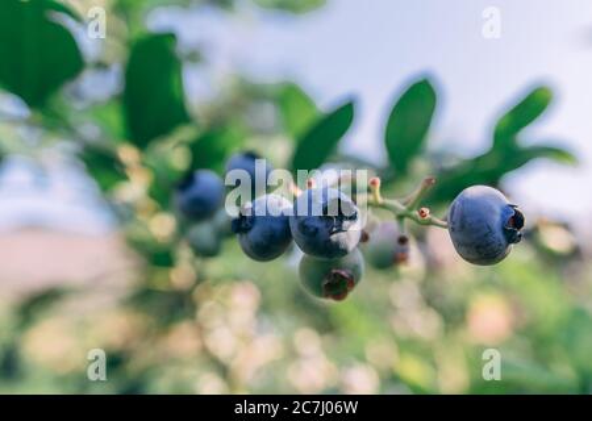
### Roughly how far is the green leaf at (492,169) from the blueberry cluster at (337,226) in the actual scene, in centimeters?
5.9 cm

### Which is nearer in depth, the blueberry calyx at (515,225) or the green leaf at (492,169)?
the blueberry calyx

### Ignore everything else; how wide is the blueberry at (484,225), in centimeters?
1.4 cm

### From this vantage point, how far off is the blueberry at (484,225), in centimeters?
18.4 cm

